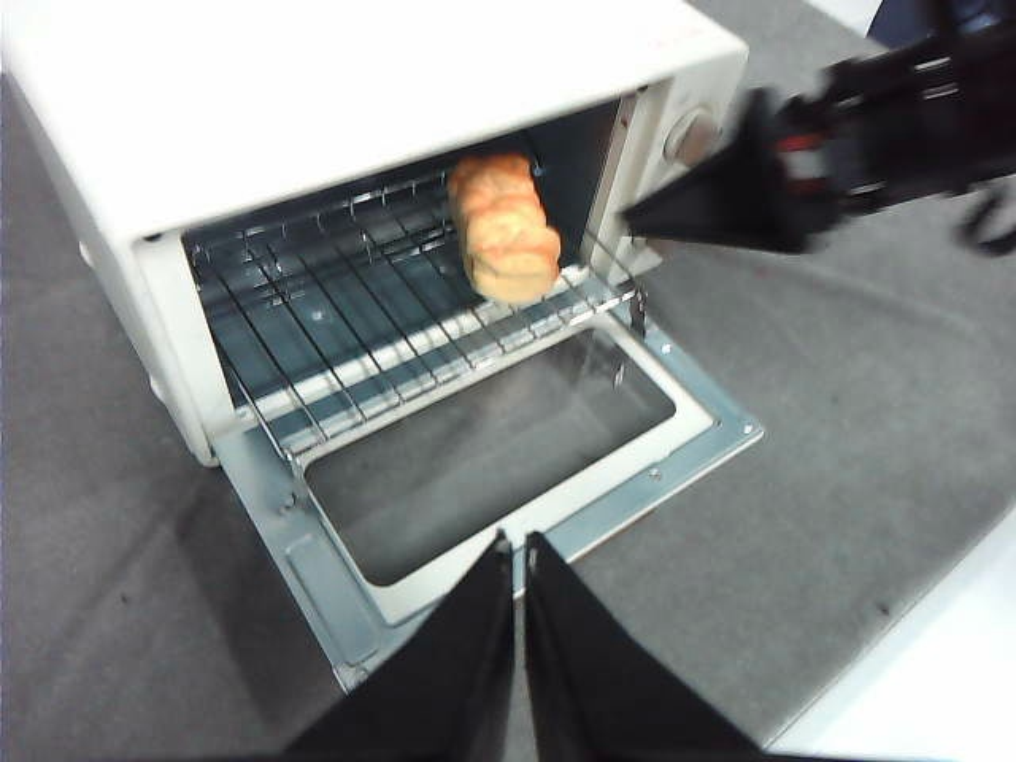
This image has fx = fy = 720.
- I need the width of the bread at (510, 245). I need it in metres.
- It's about 0.051 m across.
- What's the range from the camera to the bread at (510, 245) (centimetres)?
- Close to 41.7 cm.
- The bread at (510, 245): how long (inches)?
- I'd guess 3.7 in.
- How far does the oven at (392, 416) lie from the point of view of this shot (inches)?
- Roughly 17.1 in from the viewpoint.
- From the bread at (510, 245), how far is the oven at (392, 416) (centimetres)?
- About 12.4 cm.
